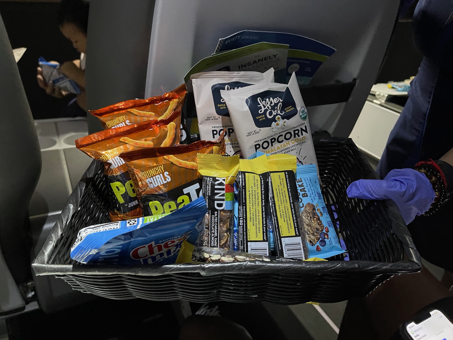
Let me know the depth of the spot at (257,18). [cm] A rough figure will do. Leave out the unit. 52
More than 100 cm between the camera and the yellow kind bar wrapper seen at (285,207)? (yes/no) No.
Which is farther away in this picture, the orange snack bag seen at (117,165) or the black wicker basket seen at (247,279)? orange snack bag
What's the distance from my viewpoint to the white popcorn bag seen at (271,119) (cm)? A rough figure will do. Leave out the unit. 58
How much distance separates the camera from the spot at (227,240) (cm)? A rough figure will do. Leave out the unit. 51
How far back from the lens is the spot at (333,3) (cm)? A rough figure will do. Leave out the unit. 54
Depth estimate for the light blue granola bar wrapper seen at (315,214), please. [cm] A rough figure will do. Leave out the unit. 56
